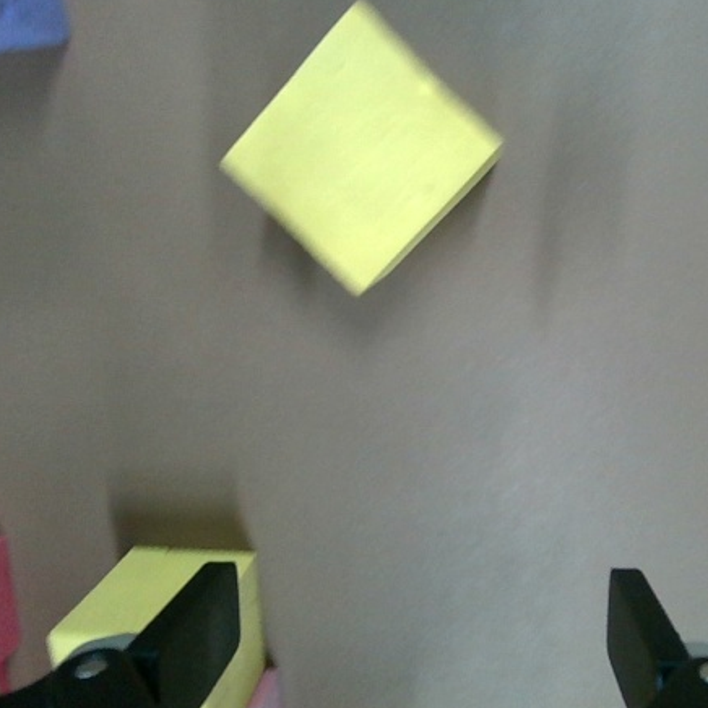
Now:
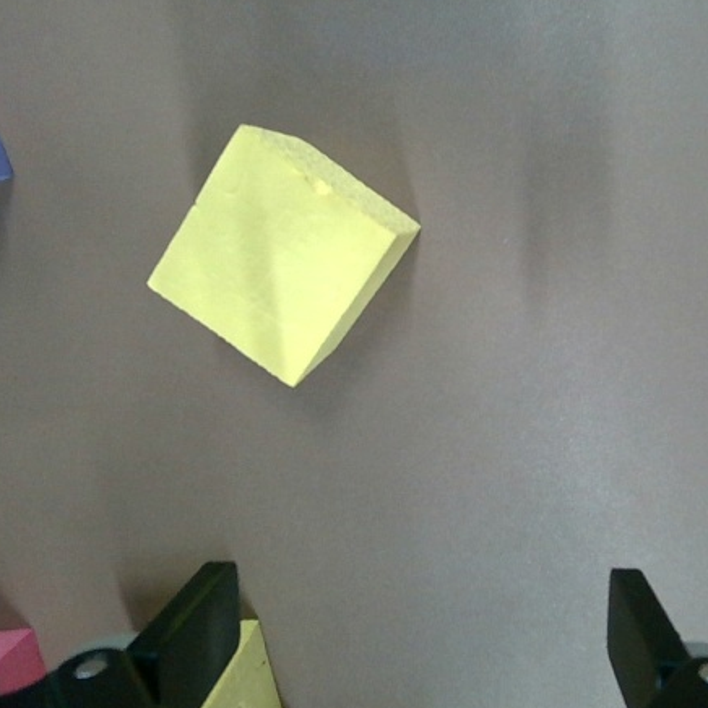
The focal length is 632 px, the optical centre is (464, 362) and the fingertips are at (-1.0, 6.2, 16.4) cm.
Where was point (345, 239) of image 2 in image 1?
[441, 144]
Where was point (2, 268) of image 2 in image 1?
[38, 139]
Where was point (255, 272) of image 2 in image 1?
[341, 165]
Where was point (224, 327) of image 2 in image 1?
[297, 220]
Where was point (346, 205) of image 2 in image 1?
[446, 109]
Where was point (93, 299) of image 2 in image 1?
[134, 186]
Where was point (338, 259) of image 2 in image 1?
[431, 164]
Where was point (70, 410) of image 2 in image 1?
[88, 303]
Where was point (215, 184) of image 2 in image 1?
[315, 64]
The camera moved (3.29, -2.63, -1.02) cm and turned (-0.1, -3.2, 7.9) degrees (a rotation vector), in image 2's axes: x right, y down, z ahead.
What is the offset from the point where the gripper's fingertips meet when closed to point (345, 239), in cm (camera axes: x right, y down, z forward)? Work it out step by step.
Match in image 1: (441, 144)
Lens distortion: small
With the camera's turn undone = (441, 144) rotated by (0.1, 3.2, -7.9) degrees = (446, 146)
Shift in x = 446 − 345 = 101 px
Pixels from centre = 446 − 464 = -18 px
Depth = (focal length × move right − pixels from centre × move ahead) ÷ shift = (632 × 3.29 − (-18) × (-1.02)) ÷ 101 = (2079.28 − 18.36) ÷ 101 = 2060.92 ÷ 101 = 20.4 cm
Right of the camera = (x − centre x) × depth ÷ focal length = (345 − 464) × 20.4 ÷ 632 = -3.8 cm
Down from the camera = (y − centre y) × depth ÷ focal length = (239 − 362) × 20.4 ÷ 632 = -4.0 cm
From the fingertips = (right, down, depth) − fingertips = (-3.8, -4.0, 20.4) − (-1.0, 6.2, 16.4) = (-2.8, -10.2, 4.0) cm
Between the fingers? no
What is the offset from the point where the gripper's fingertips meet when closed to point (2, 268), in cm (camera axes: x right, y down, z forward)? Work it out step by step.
Match in image 1: (38, 139)
Lens distortion: small
With the camera's turn undone = (38, 139) rotated by (0.1, 3.2, -7.9) degrees = (62, 202)
Shift in y = 202 − 268 = -66 px
Pixels from centre = 202 − 362 = -160 px
Depth = (focal length × move down − pixels from centre × move ahead) ÷ shift = (632 × (-2.63) − (-160) × (-1.02)) ÷ (-66) = (-1662.16 − 163.2) ÷ (-66) = -1825.36 ÷ (-66) = 27.7 cm
Right of the camera ≈ -20.6 cm
Down from the camera ≈ -4.2 cm
From the fingertips = (right, down, depth) − fingertips = (-20.6, -4.2, 27.7) − (-1.0, 6.2, 16.4) = (-19.6, -10.4, 11.3) cm
Between the fingers? no
